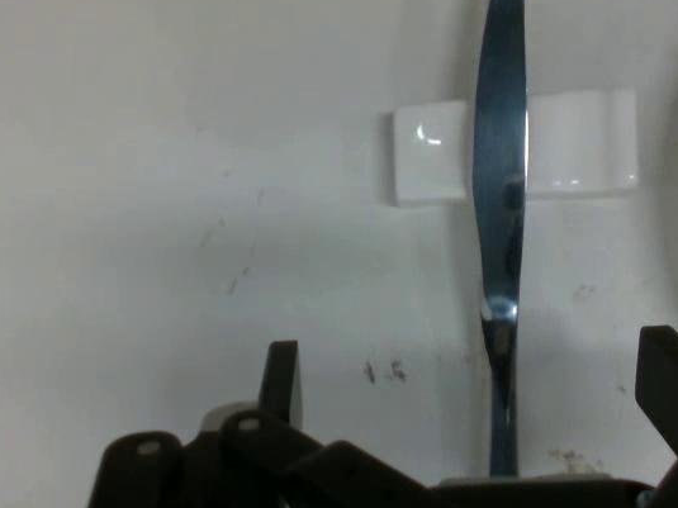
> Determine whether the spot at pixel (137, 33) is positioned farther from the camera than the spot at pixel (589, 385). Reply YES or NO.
YES
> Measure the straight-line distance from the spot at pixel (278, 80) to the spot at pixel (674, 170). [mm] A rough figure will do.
134 mm
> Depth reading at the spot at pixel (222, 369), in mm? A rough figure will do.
270 mm
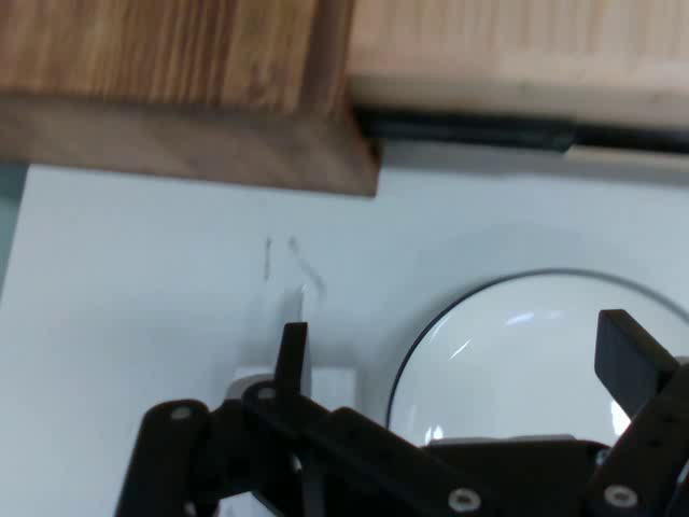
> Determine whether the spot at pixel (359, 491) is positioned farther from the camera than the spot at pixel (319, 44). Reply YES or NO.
NO
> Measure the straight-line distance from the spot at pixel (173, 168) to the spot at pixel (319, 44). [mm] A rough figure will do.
161 mm
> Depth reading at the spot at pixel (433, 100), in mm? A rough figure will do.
312 mm
